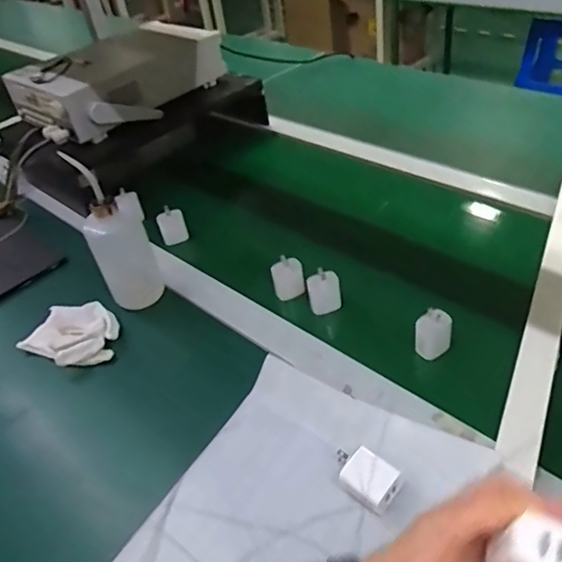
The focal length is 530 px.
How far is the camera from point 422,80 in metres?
1.46

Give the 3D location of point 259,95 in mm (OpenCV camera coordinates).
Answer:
(-44, -389, 1088)

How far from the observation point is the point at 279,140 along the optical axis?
3.573ft

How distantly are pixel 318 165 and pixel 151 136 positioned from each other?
1.092ft

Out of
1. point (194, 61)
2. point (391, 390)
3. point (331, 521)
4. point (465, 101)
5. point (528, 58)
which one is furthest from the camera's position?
point (528, 58)

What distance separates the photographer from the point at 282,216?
44.74 inches

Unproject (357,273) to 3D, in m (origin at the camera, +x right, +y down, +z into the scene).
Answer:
(0.119, -0.013, 0.817)

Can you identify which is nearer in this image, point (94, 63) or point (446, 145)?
point (94, 63)

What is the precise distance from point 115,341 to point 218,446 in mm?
226

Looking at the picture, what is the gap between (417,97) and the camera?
1490 mm

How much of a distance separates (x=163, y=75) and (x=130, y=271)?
43.8 cm

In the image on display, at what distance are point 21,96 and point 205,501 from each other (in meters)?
0.85

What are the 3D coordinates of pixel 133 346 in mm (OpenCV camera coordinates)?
(-188, 81, 704)

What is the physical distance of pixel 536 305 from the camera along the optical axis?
63.4 centimetres

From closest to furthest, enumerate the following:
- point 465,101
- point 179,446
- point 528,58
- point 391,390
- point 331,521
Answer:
point 331,521, point 391,390, point 179,446, point 465,101, point 528,58

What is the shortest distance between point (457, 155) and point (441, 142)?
2.53 inches

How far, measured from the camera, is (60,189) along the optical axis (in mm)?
1089

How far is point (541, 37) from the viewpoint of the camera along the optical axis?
2.36 meters

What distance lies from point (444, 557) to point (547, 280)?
449 millimetres

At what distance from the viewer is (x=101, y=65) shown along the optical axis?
947 mm

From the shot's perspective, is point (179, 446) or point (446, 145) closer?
point (179, 446)

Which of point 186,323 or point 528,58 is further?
point 528,58

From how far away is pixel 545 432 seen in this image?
1.699 feet
